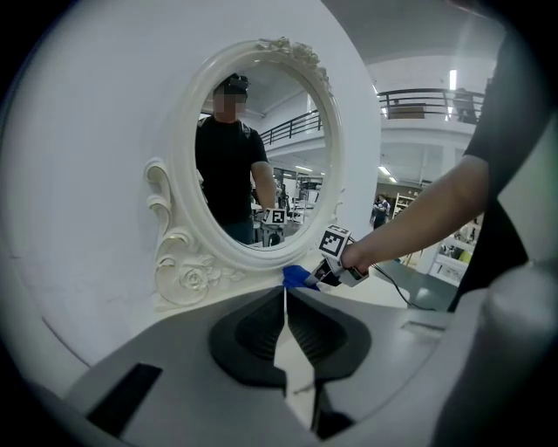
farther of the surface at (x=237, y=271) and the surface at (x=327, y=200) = The surface at (x=327, y=200).
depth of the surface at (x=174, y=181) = 18.4 cm.
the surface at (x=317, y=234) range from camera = 50.1 cm.
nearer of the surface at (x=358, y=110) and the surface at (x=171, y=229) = The surface at (x=171, y=229).
